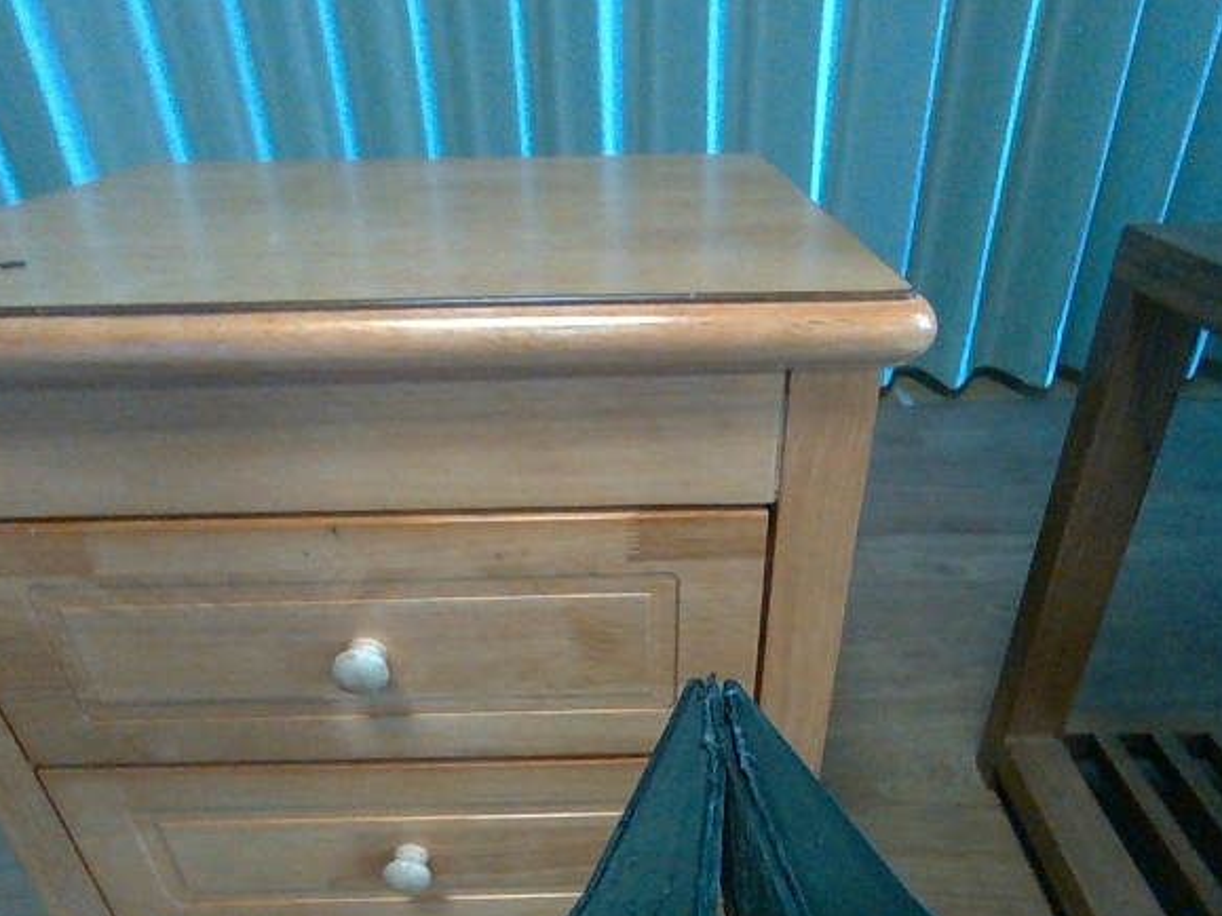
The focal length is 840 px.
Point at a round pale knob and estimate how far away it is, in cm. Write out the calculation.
Position in the image: (364, 665)
Edges: (332, 665), (389, 665)
Span in pixels = 389 - 332 = 57 px
Actual span ~ 2.5 cm
Depth = focal length * actual span / span in pixels = 840 * 2.5 / 57 = 36.8 cm
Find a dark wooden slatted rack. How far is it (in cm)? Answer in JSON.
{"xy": [1075, 566], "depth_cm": 61.9}
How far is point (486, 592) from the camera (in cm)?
37.9
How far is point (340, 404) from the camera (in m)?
0.33
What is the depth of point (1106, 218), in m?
1.24
